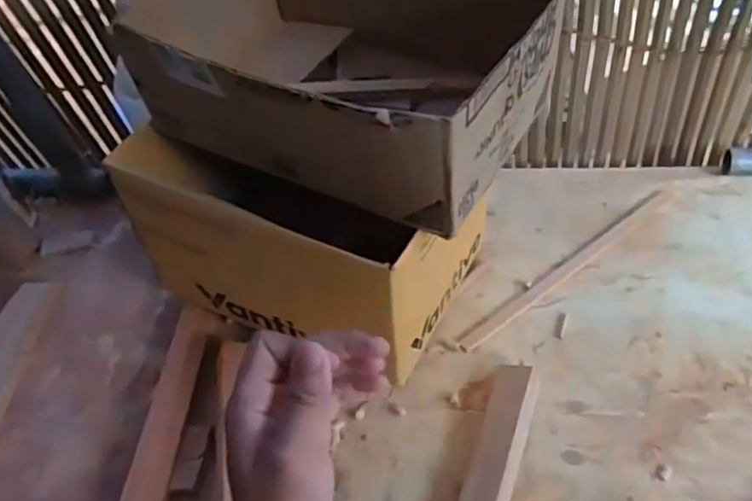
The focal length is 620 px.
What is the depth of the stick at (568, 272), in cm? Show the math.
Edge pixels: (459, 349), (667, 192)
Physical span ≈ 36.7 cm
Span in the image = √((667 − 459)² + (349 − 192)²) = 261 px
Distance = focal length × physical span ÷ span in the image = 620 × 36.7 ÷ 261 = 87.2 cm
